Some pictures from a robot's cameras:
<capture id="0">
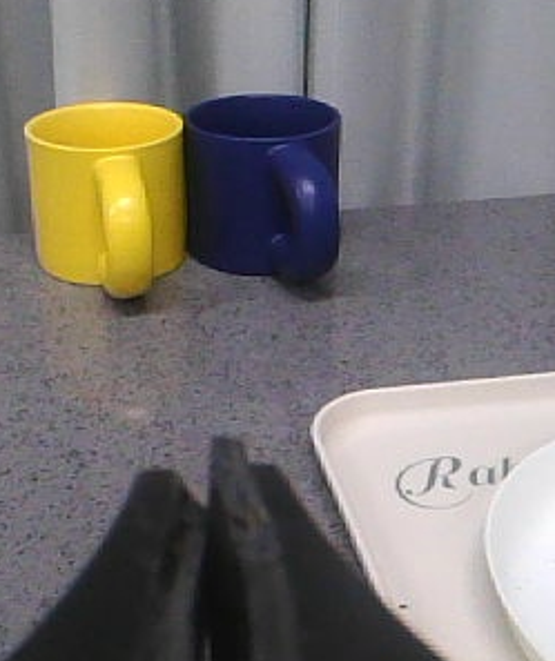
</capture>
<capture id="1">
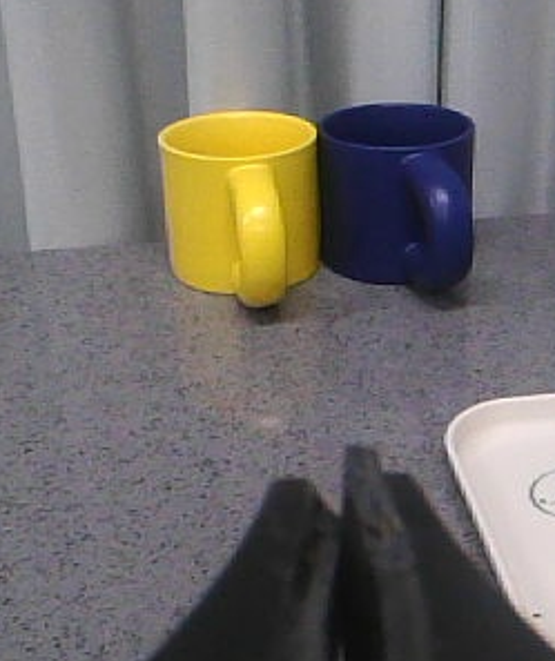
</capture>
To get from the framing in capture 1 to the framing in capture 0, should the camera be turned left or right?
right
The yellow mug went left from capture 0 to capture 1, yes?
no
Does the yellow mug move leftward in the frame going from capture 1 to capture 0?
yes
